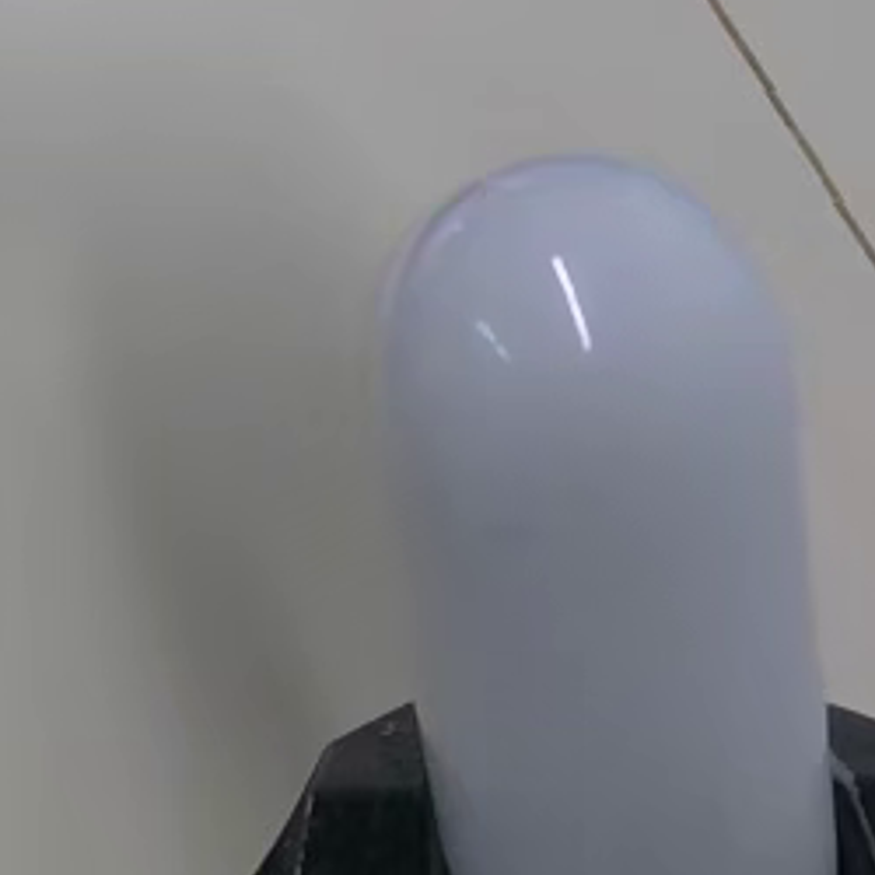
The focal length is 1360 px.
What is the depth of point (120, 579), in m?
0.215
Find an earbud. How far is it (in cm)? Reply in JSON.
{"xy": [593, 393], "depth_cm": 6.5}
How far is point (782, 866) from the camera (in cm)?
6.9
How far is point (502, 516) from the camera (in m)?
0.067
